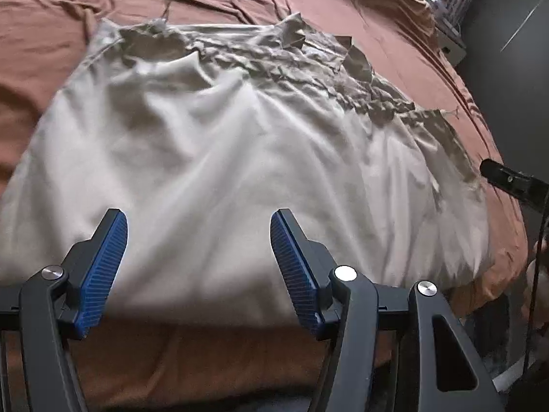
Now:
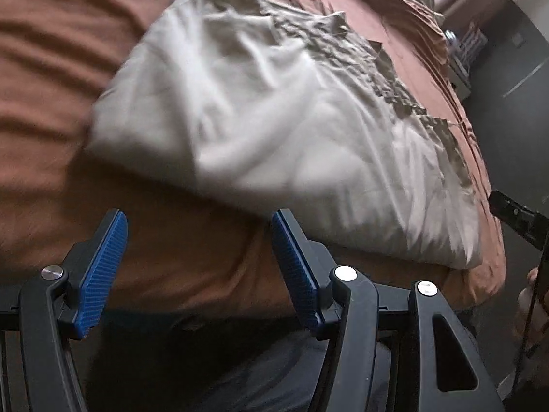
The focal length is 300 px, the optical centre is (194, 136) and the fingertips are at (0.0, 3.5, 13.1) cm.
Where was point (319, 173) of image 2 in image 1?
[244, 262]
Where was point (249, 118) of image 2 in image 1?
[152, 212]
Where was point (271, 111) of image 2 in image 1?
[183, 193]
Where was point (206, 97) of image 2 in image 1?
[97, 200]
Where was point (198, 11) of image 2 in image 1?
[100, 77]
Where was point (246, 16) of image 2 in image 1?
[162, 64]
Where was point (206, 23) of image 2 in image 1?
[109, 91]
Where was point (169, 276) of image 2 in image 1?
[86, 380]
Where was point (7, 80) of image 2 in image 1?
out of view
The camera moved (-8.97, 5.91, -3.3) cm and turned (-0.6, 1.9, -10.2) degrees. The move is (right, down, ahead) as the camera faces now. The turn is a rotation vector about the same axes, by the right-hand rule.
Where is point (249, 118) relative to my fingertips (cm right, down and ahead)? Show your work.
Match in image 1: (152, 212)
Lens distortion: small
Without the rotation = (152, 212) rotated by (0.6, -1.9, 10.2) degrees = (129, 200)
Disparity in x = 129 - 249 = -120 px
Pixels from centre = 129 - 194 = -65 px
Depth = (focal length × move right - pixels from centre × move ahead) / disparity = (300 × (-8.97) - (-65) × (-3.3)) / (-120) = (-2691 - 214.5) / (-120) = -2905.5 / (-120) = 24.2 cm
Right of the camera = (x - centre x) × depth / focal length = (249 - 194) × 24.2 / 300 = 4.4 cm
Down from the camera = (y - centre y) × depth / focal length = (118 - 136) × 24.2 / 300 = -1.5 cm
From the fingertips = (right, down, depth) - fingertips = (4.4, -1.5, 24.2) - (0.0, 3.5, 13.1) = (4.4, -5.0, 11.1) cm
Would closing now pinch that exact spot? no
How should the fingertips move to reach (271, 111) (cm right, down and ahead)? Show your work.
Match in image 1: (183, 193)
Lens distortion: small
Without the rotation = (183, 193) rotated by (0.6, -1.9, 10.2) degrees = (163, 186)
Disparity in x = 163 - 271 = -108 px
Pixels from centre = 163 - 194 = -31 px
Depth = (focal length × move right - pixels from centre × move ahead) / disparity = (300 × (-8.97) - (-31) × (-3.3)) / (-108) = (-2691 - 102.3) / (-108) = -2793.3 / (-108) = 25.9 cm
Right of the camera ≈ 6.8 cm
Down from the camera ≈ -2.1 cm
From the fingertips = (right, down, depth) - fingertips = (6.8, -2.1, 25.9) - (0.0, 3.5, 13.1) = (6.8, -5.6, 12.8) cm
Would closing now pinch that exact spot? no
